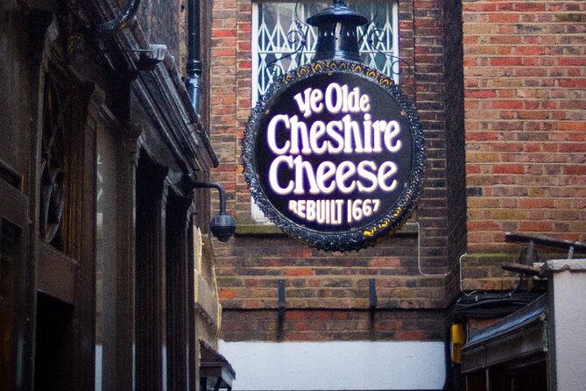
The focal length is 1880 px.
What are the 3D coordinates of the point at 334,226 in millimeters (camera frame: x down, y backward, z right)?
(181, -10910, 239)

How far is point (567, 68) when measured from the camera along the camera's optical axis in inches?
691

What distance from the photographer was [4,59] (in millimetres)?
6805

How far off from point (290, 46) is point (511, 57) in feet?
9.96

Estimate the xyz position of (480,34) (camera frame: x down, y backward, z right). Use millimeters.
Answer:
(-1518, -17710, 1770)

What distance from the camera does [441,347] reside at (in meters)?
19.5

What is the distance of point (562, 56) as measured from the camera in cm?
1756

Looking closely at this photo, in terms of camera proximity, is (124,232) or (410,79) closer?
(124,232)

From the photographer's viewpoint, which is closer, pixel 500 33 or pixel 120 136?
pixel 120 136

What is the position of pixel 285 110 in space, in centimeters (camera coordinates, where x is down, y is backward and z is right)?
(-52, -1161, -5)

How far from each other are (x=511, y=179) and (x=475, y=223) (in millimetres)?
547

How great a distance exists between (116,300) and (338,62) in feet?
7.55

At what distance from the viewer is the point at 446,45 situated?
19.9 metres

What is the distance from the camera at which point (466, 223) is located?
56.9 ft

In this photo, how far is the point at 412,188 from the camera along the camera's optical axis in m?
10.9

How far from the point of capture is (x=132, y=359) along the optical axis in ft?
34.6

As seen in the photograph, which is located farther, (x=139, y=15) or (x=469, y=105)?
(x=469, y=105)

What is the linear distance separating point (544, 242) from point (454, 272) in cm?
197

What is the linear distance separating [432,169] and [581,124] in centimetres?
260

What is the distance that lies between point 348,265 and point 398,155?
8512 mm

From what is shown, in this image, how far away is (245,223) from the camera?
65.0 feet
